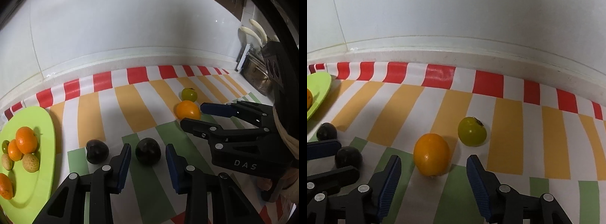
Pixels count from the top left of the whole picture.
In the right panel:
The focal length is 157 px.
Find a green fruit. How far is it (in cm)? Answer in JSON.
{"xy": [472, 131], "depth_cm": 14.0}
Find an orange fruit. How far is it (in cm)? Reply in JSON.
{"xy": [431, 154], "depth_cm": 12.2}
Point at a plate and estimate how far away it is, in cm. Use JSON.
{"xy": [316, 86], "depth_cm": 25.4}
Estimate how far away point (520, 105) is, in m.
0.19
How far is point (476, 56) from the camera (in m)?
0.21
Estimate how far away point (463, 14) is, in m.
0.18
